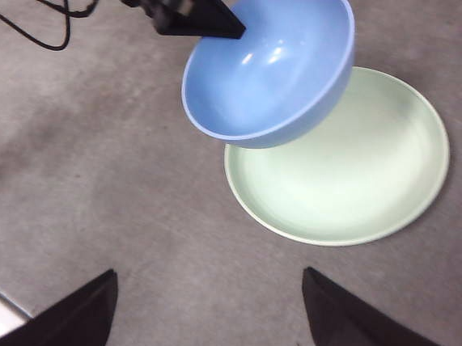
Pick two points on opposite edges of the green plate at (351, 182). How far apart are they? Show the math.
Real span ≈ 18.7 cm
Edges: (257, 220), (436, 112)
Span in the image = √((436 − 257)² + (220 − 112)²) = 209 px
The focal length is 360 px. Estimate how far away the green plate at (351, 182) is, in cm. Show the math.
Depth = focal length × real span / span in the image = 360 × 18.7 / 209 = 32.2 cm
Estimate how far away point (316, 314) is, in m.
0.107
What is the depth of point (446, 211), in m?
0.317
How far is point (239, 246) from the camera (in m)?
0.352
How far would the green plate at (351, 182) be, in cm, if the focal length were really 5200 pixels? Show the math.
Depth = focal length × real span / span in the image = 5200 × 18.7 / 209 = 465.3 cm
